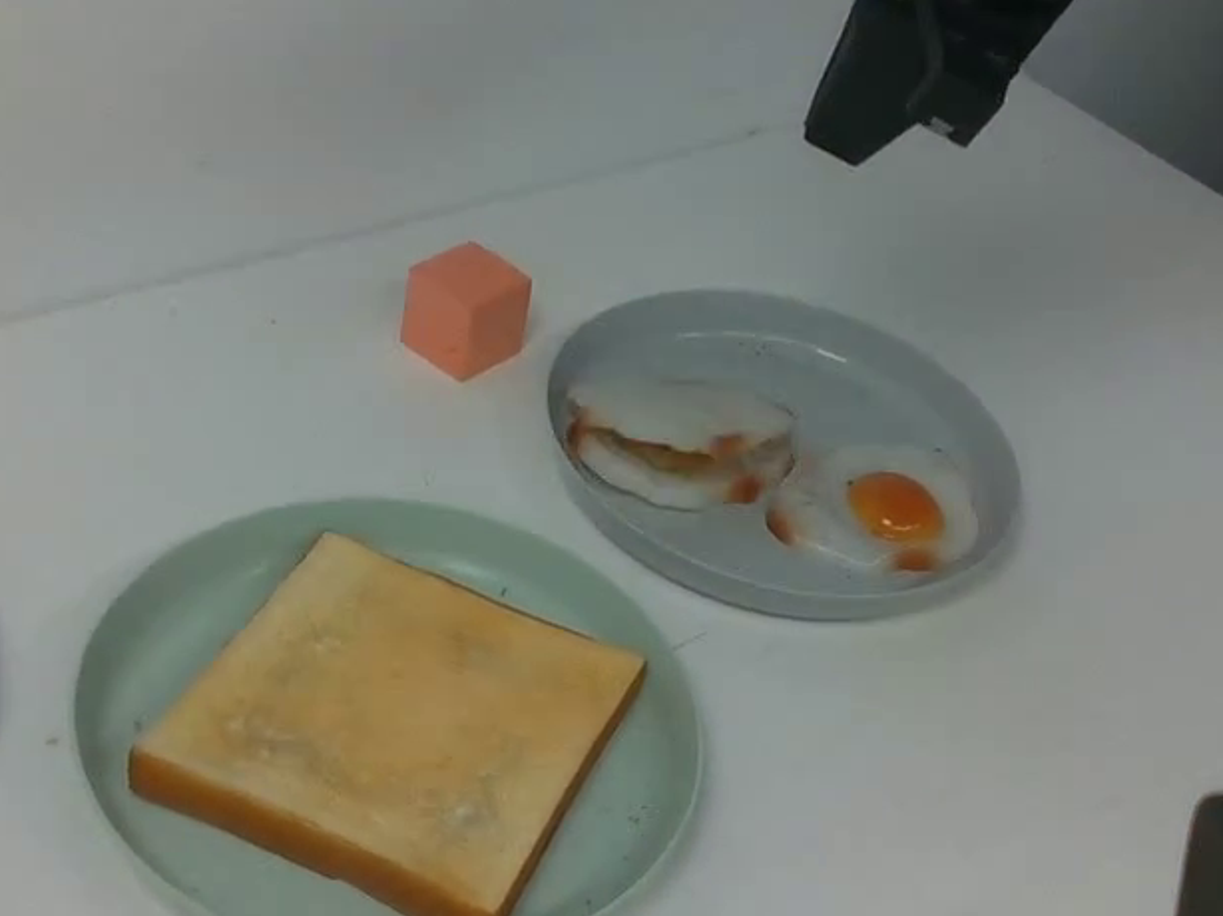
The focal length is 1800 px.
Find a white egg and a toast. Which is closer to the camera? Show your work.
White egg: pixel (875, 500), depth ~ 69.4 cm
Toast: pixel (387, 729), depth ~ 54.7 cm
Compare the depths: 54.7 < 69.4
Closer to the camera: toast
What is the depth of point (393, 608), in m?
0.582
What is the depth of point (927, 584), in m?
0.662
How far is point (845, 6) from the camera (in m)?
0.899
